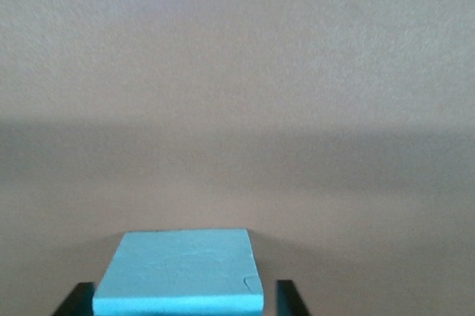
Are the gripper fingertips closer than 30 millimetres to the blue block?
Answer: no
